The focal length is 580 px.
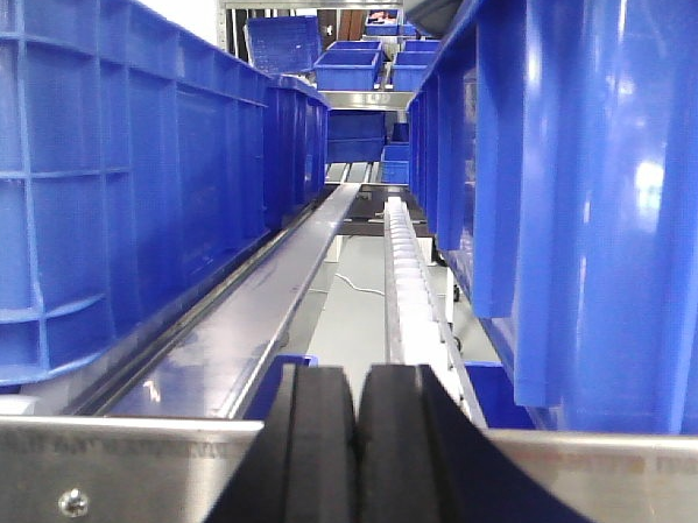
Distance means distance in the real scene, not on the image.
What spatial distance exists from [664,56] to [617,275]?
65 millimetres

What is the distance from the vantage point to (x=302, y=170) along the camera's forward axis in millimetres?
768

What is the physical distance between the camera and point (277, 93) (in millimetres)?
564

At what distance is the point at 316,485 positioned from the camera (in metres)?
0.078

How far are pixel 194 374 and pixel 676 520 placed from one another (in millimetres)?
197

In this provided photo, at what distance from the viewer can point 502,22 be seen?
0.745 ft

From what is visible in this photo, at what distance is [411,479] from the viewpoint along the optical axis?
0.255ft

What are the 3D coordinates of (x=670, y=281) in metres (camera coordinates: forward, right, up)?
(0.176, 0.098, -0.006)

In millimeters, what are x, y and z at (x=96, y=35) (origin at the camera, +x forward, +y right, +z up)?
(246, -108, 97)

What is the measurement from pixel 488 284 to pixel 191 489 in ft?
0.557

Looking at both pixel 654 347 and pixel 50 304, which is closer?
pixel 654 347

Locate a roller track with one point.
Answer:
[409, 277]

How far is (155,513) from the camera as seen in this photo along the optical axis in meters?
0.186

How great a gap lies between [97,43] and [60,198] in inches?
2.76

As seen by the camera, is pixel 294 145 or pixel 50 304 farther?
pixel 294 145

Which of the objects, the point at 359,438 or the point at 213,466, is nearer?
the point at 359,438

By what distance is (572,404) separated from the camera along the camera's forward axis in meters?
0.195

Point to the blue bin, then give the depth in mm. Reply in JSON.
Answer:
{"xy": [610, 196], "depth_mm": 174}

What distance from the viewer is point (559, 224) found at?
0.652ft
